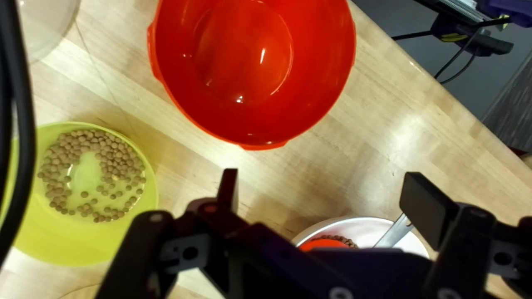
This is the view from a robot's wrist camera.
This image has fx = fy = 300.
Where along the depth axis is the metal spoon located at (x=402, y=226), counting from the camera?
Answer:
271 mm
